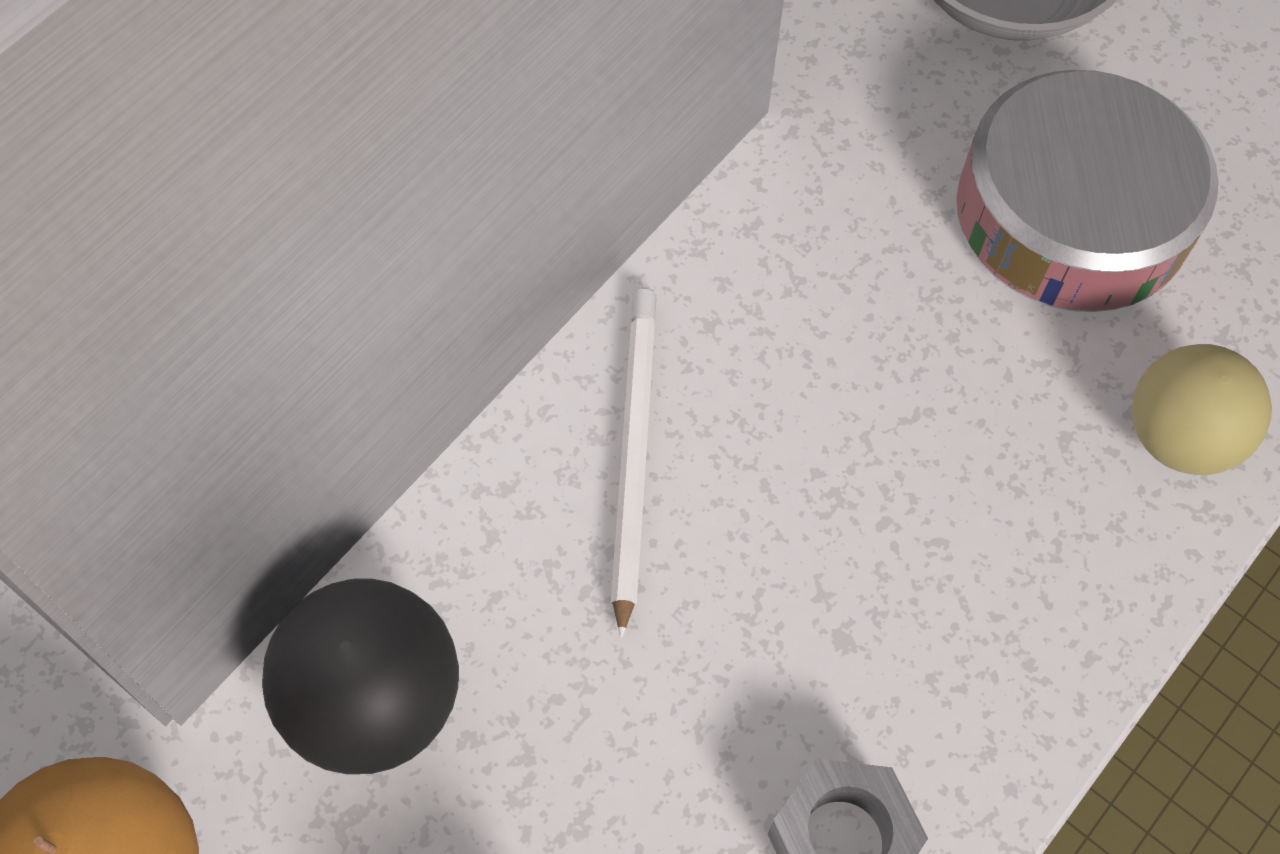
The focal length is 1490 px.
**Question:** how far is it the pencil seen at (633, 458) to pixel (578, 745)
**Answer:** Approx. 95 millimeters.

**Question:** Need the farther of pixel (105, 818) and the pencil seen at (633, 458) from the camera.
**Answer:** The pencil seen at (633, 458).

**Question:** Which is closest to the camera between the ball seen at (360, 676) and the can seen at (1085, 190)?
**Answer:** The ball.

